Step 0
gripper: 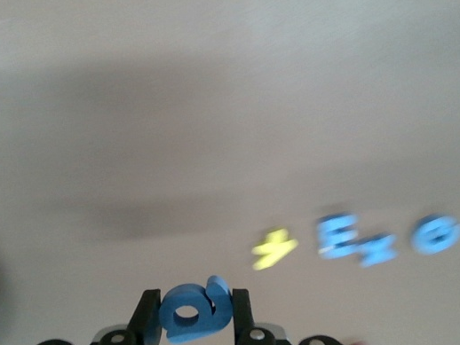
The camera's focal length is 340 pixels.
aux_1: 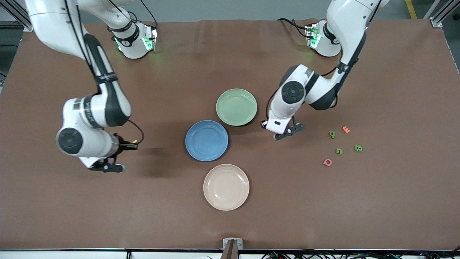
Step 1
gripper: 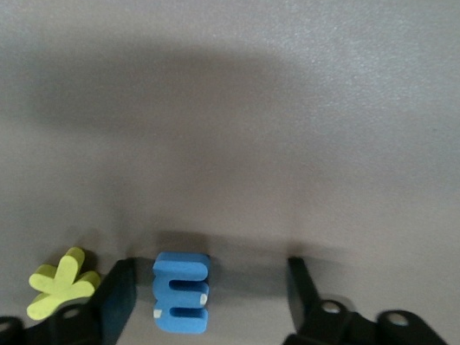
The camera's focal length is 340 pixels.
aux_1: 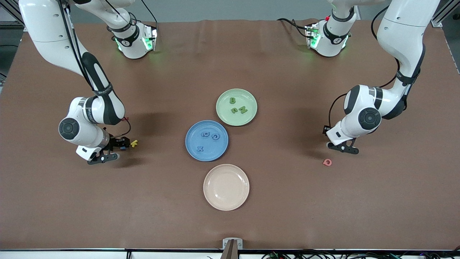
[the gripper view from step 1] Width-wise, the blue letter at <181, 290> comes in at 2.5 centimeters.
